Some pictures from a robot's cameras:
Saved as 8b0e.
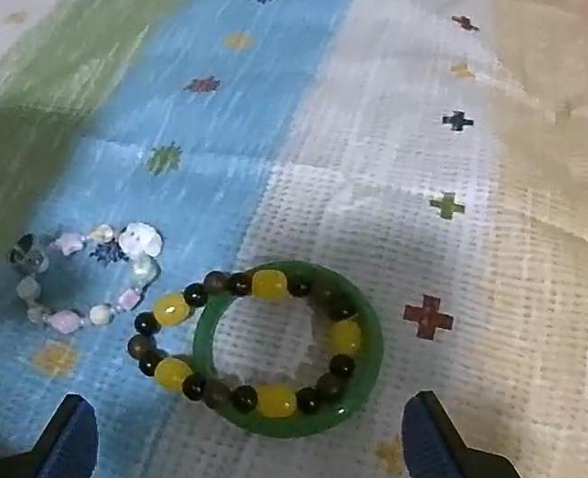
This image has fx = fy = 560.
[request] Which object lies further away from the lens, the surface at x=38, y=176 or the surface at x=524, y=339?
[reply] surface at x=38, y=176
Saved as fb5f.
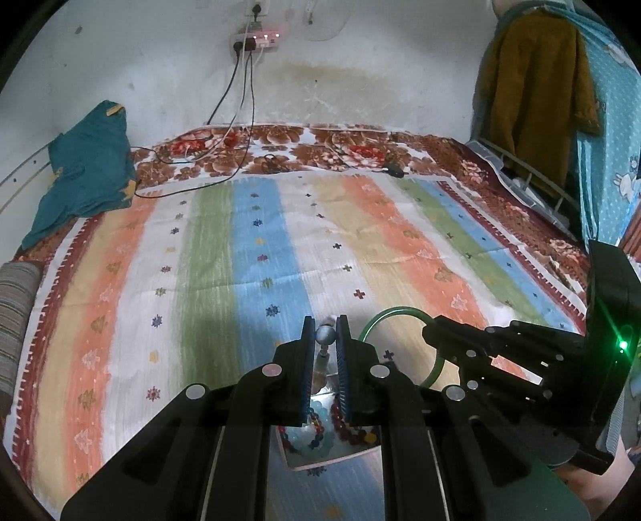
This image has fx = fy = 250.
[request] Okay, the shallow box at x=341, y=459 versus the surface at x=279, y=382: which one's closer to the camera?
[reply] surface at x=279, y=382
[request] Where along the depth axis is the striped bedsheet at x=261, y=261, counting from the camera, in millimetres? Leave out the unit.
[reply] 431
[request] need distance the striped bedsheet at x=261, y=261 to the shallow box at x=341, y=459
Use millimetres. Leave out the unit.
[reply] 343
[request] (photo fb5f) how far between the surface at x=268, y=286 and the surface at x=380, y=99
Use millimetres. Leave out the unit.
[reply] 951
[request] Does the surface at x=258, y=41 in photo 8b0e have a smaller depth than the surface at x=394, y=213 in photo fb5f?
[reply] yes
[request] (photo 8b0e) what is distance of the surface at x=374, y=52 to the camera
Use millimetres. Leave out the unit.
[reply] 325
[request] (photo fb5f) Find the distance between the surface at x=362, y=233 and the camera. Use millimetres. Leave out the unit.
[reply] 519
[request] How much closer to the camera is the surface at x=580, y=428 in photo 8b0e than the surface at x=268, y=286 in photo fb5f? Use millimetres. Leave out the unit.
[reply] 205
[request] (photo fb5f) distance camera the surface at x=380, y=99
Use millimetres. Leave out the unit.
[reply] 872
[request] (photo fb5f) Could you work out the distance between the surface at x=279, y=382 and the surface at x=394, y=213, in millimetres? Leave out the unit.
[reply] 592
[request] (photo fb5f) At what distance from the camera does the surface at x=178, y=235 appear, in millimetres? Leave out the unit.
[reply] 451
